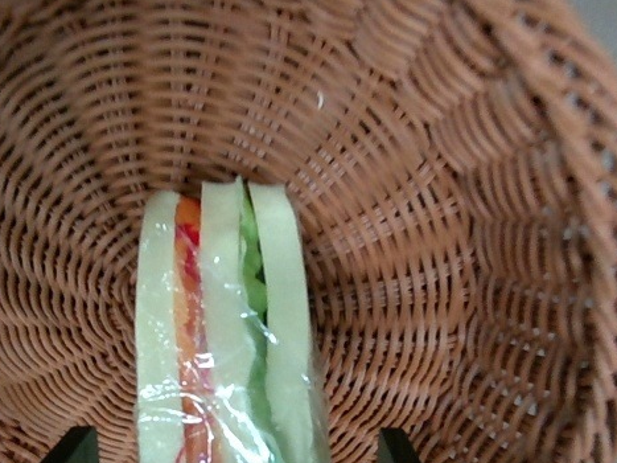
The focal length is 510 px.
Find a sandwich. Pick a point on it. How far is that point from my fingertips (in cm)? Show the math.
Where the fingertips would meet: at (241, 438), depth ≈ 16.3 cm
Sandwich: at (230, 401), depth ≈ 13.5 cm
Ahead = object depth − fingertip depth = 13.5 − 16.3 = -2.8 cm
Right of the fingertips ≈ -0.1 cm
Down from the fingertips ≈ -1.9 cm
Distance = √(ahead² + right² + down²) = √((-2.8)² + (-0.1)² + (-1.9)²) = 3.4 cm
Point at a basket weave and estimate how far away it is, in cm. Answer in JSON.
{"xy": [461, 214], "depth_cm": 17.3}
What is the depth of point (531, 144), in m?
0.134
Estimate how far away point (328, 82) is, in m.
0.163
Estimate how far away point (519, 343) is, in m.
0.169
